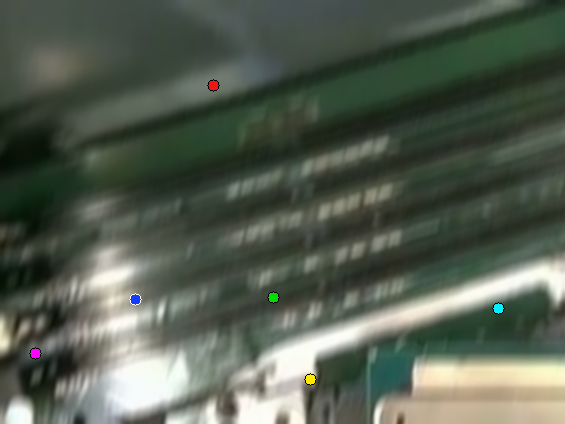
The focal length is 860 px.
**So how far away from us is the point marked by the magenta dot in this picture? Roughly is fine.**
About 8 inches

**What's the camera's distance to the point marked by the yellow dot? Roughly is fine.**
About 7 inches

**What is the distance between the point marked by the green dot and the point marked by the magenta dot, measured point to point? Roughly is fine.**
About 2 inches

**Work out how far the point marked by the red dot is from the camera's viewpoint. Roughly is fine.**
About 7 inches

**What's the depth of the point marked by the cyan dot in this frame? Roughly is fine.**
About 7 inches

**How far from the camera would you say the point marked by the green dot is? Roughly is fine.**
About 8 inches

